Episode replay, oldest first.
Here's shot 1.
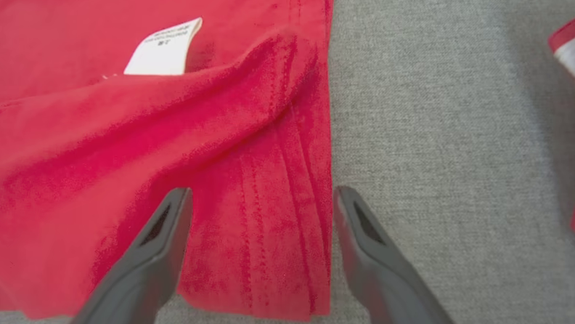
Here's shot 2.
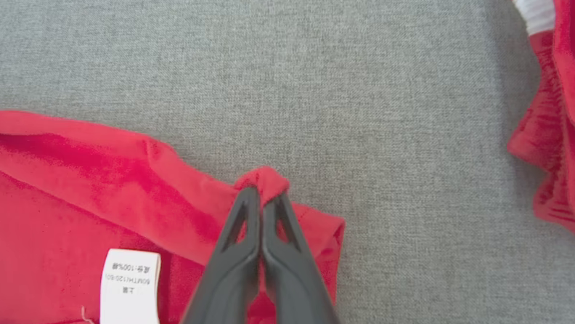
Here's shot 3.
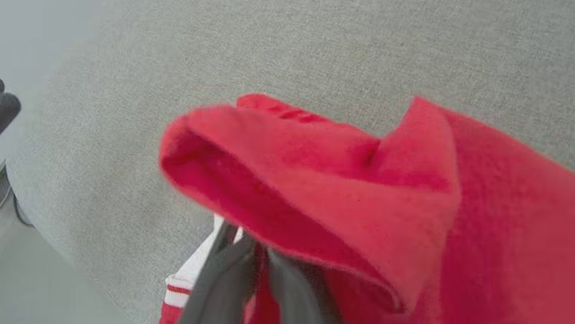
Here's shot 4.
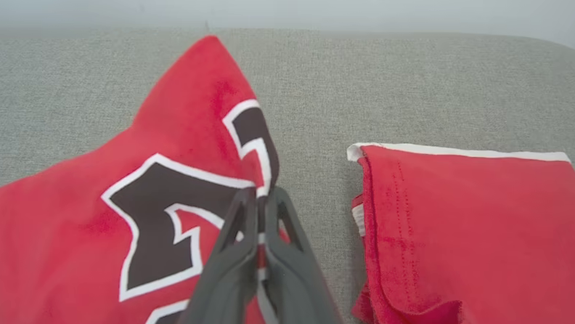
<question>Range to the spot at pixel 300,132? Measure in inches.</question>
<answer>10.8 inches</answer>
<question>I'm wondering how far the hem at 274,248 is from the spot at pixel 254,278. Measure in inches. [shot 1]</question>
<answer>0.5 inches</answer>
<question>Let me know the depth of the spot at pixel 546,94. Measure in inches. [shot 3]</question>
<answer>7.2 inches</answer>
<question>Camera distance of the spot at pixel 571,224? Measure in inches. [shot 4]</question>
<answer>8.4 inches</answer>
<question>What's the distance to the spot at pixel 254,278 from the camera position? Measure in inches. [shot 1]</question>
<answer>4.7 inches</answer>
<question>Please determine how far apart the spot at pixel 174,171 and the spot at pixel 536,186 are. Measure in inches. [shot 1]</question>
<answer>5.0 inches</answer>
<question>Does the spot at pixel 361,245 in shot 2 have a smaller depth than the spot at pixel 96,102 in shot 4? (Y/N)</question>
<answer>Y</answer>
